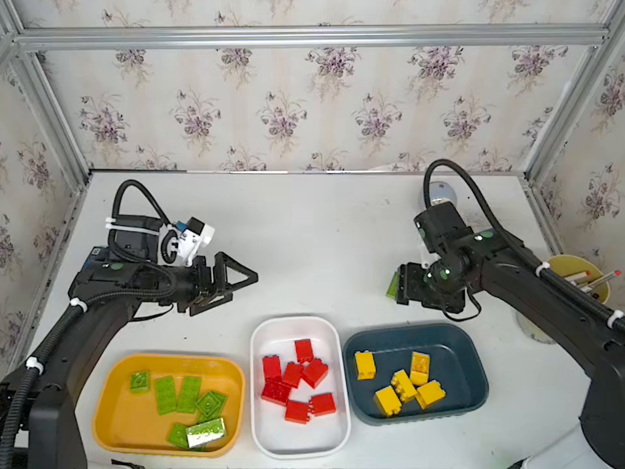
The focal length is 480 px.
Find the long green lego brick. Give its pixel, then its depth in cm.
(166, 387), 86.6 cm
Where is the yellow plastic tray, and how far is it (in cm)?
(127, 421), 83.3 cm
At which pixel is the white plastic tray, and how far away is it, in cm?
(300, 363), 89.9 cm
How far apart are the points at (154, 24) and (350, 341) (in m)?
0.764
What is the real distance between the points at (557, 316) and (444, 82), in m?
0.745
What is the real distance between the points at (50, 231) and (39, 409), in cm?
81.8
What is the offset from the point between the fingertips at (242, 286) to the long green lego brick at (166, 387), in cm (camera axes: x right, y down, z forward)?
-14.5, 19.2, 5.9
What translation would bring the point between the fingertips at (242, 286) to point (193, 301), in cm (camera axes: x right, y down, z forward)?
-6.7, 1.3, -8.0
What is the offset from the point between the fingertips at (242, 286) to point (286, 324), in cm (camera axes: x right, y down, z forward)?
7.2, 8.6, 9.7
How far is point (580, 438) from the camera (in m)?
0.526
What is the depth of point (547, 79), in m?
1.093
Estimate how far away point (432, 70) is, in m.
1.100
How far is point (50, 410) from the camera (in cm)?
41.7
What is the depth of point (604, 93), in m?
1.037
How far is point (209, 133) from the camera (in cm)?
121.5
